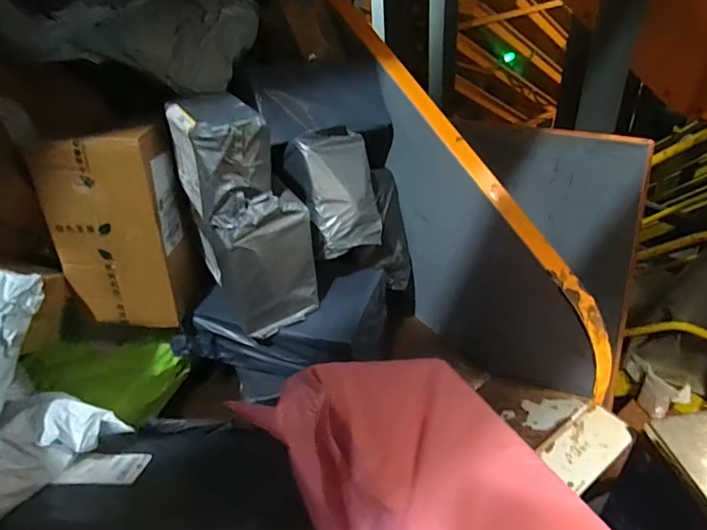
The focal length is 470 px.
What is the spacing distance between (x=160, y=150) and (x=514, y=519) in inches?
21.91

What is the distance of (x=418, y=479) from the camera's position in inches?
15.07

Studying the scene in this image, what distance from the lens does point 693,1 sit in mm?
1829

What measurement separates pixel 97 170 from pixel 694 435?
79.5 centimetres

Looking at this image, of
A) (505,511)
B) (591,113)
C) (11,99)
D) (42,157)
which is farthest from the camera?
(591,113)

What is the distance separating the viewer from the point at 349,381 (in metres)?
0.491

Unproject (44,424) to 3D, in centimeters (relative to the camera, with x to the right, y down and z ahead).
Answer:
(-33.0, 17.0, 50.1)

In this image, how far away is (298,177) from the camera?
68.3 cm

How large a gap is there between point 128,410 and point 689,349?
1.590 metres

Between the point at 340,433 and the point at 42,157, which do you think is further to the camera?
the point at 42,157

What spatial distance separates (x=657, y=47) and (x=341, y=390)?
2.433 meters

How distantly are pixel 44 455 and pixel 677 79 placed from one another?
8.285 feet

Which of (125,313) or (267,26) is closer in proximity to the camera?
(125,313)

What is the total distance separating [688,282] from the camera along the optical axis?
4.519ft

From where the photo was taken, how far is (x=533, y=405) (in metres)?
0.706

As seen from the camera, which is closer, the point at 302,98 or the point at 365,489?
the point at 365,489

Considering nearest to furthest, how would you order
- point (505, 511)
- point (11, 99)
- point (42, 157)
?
point (505, 511) < point (42, 157) < point (11, 99)

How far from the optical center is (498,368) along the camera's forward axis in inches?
31.72

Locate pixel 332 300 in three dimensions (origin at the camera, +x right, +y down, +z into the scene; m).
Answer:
(-0.032, 0.053, 0.702)

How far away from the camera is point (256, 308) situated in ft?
2.057

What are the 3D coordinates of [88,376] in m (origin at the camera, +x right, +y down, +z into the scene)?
(-0.417, 0.175, 0.740)

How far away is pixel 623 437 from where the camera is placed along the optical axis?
0.624 metres

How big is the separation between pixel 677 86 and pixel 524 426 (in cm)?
207.1
